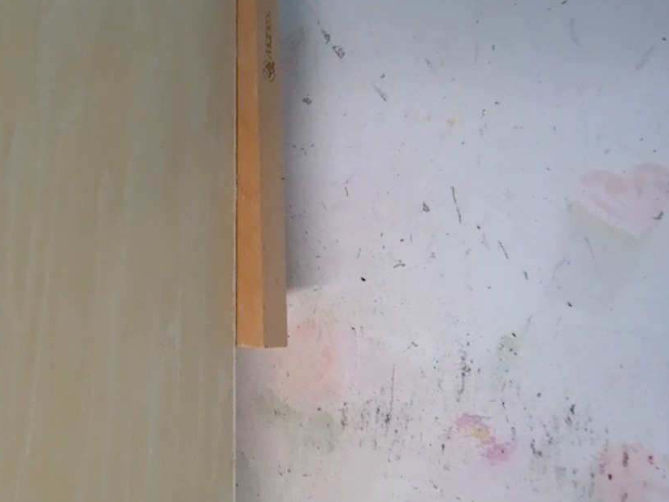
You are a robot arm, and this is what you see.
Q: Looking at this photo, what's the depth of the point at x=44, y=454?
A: The camera is 187 mm from the point at x=44, y=454.
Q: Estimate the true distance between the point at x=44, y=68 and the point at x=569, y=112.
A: It's about 263 mm.
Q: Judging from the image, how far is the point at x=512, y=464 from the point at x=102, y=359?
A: It's about 212 mm.
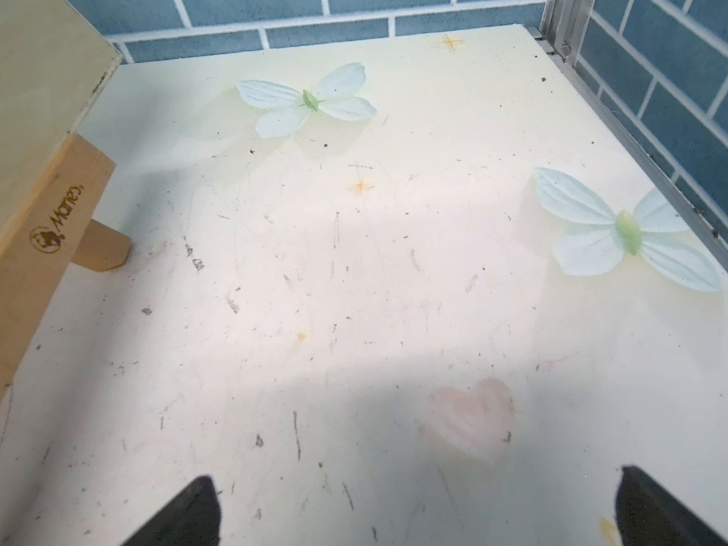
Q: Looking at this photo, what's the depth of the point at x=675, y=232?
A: The camera is 214 mm from the point at x=675, y=232.
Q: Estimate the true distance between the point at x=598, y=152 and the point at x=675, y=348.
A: It's about 140 mm.
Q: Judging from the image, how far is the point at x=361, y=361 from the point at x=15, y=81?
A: It's about 194 mm.
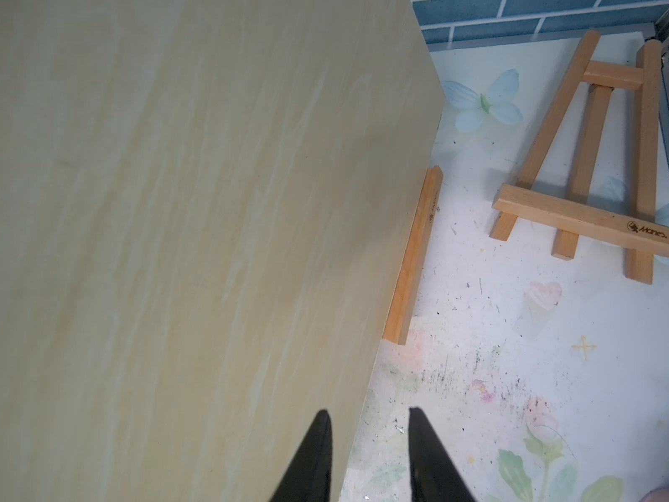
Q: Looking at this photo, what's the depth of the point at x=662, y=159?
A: The camera is 318 mm from the point at x=662, y=159.
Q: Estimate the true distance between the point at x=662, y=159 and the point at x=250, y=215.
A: It's about 491 mm.
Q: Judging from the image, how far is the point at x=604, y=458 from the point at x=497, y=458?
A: It's about 110 mm.
